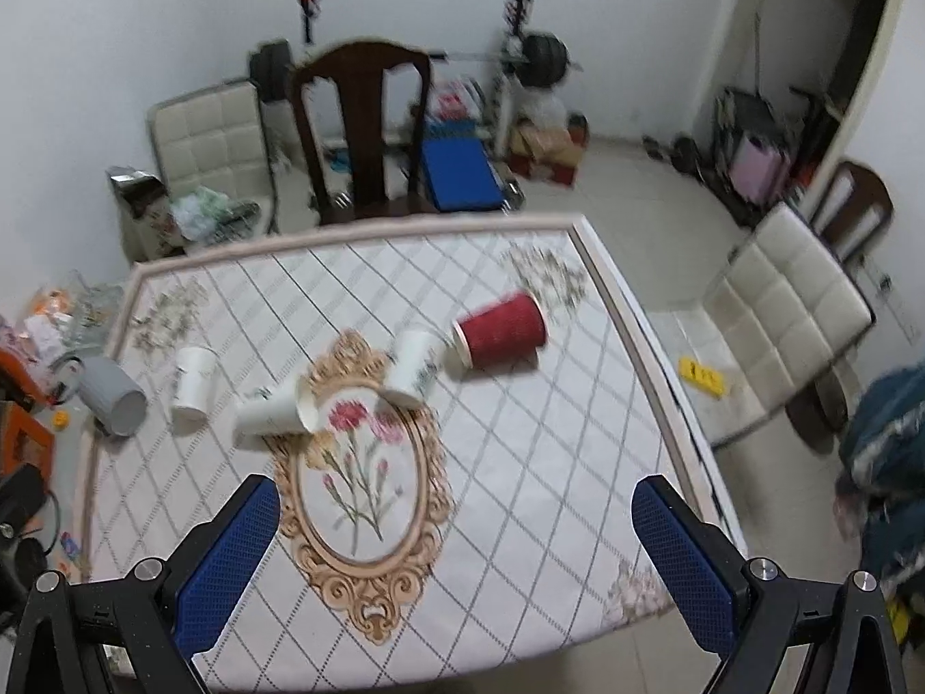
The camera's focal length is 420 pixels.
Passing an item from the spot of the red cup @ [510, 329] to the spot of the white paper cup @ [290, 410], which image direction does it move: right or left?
left

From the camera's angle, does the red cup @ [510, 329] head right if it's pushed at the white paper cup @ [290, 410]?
no

